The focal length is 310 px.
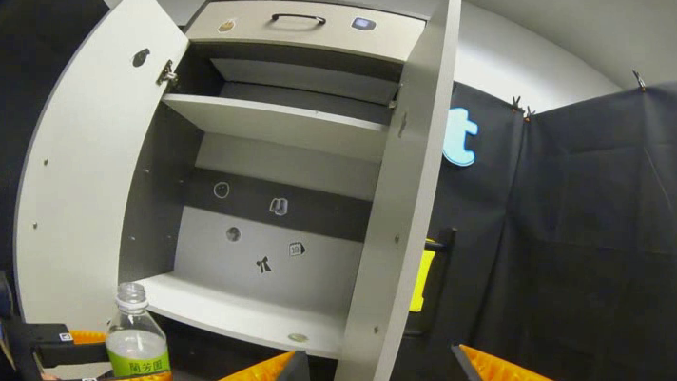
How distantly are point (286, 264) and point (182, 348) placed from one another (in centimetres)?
42.2

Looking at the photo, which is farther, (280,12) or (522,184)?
(522,184)

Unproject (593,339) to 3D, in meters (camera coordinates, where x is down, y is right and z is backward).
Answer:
(0.482, 0.739, -0.547)

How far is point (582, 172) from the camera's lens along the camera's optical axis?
32.43 inches

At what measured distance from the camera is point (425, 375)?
3.118 feet

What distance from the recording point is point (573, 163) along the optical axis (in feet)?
2.862

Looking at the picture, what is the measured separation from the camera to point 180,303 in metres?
0.502

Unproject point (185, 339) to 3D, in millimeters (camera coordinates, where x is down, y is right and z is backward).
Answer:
(467, -458, -700)

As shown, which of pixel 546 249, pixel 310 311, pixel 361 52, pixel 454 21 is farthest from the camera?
pixel 546 249

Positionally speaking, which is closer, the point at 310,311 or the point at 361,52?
the point at 361,52

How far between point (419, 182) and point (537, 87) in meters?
1.738

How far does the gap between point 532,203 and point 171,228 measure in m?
1.215

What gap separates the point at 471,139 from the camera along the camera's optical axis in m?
1.130

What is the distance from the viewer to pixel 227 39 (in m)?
0.521

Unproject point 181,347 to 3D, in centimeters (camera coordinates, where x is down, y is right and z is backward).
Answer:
(46.6, -45.0, -65.0)

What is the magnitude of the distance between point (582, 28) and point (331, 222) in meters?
2.286

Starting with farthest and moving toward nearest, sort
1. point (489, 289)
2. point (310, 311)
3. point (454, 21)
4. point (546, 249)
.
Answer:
point (489, 289)
point (546, 249)
point (310, 311)
point (454, 21)

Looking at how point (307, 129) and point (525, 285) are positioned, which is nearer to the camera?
point (307, 129)

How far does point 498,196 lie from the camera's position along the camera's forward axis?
3.579 feet

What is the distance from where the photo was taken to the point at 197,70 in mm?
606

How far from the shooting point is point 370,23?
1.740 ft

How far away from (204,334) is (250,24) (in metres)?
0.932

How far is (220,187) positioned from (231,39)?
392mm
